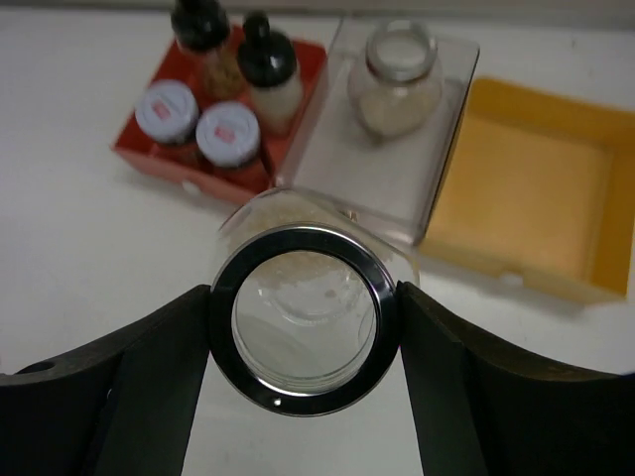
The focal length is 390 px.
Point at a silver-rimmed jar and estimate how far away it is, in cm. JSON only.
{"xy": [395, 76], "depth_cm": 37.4}
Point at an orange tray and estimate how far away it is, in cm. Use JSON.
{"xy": [137, 144], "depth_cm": 45.5}
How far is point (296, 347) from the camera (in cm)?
15.2
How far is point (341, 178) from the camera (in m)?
0.46
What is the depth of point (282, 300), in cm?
15.4
